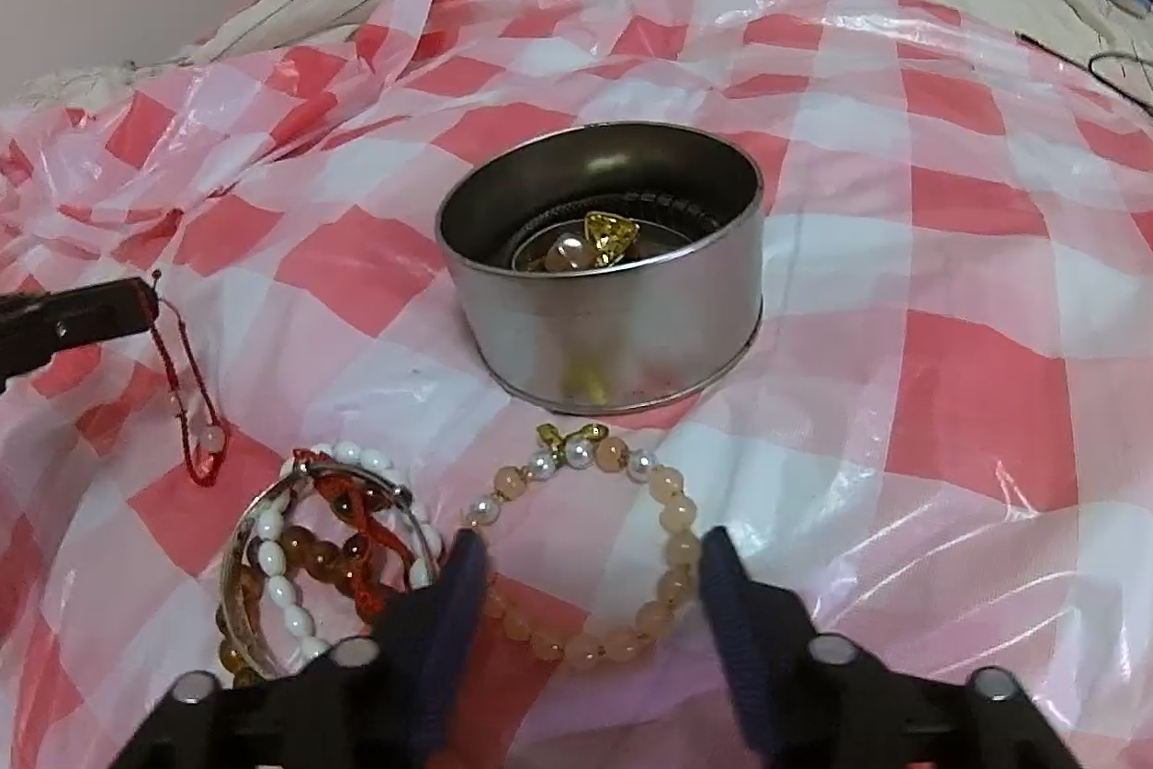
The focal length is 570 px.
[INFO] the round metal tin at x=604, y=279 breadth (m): 0.09
